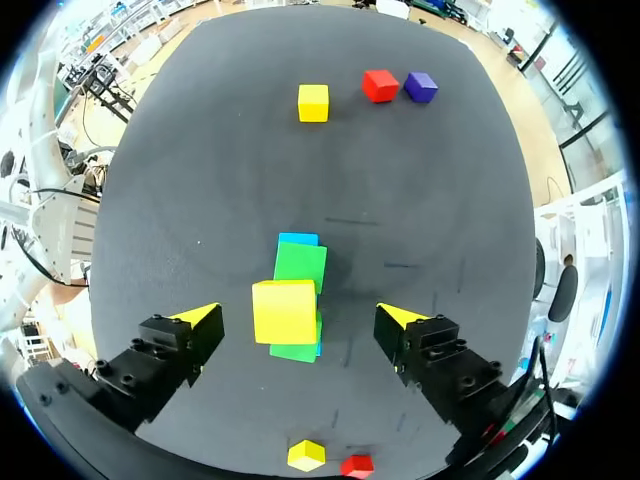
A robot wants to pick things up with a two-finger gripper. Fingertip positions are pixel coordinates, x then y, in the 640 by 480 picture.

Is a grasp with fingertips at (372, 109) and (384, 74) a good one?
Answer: Yes

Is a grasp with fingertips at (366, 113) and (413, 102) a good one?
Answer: No

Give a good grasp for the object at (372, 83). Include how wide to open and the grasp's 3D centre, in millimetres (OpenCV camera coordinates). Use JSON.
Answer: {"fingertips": [[354, 96], [402, 89]], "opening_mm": 72, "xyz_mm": [90, -170, 202]}

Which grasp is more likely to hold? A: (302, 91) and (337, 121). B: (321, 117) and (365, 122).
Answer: A

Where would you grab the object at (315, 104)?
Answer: [[290, 109], [336, 108]]

